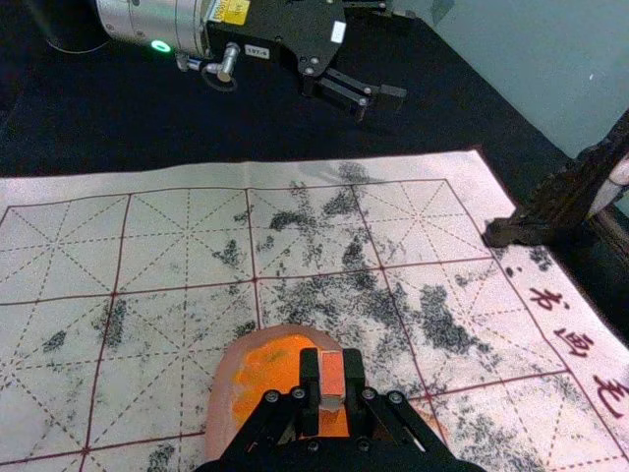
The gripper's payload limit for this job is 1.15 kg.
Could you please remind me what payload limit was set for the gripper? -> The gripper's payload limit is 1.15 kg.
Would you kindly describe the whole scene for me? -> A black gripper at the bottom of the view is above a pale, grid-printed sheet with dark blotches and some Chinese characters along its right side. A rounded pinkish object with an orange area lies beneath the gripper, and a dark, ornate stand is on the right. Part of another robot arm, in silver and black, is visible at the top.
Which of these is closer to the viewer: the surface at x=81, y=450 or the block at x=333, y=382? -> The block at x=333, y=382
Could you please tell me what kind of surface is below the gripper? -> It is a pale sheet printed with a reddish grid and dashed guide lines, lying on a black surface.
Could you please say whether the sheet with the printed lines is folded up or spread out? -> The sheet is spread out flat.
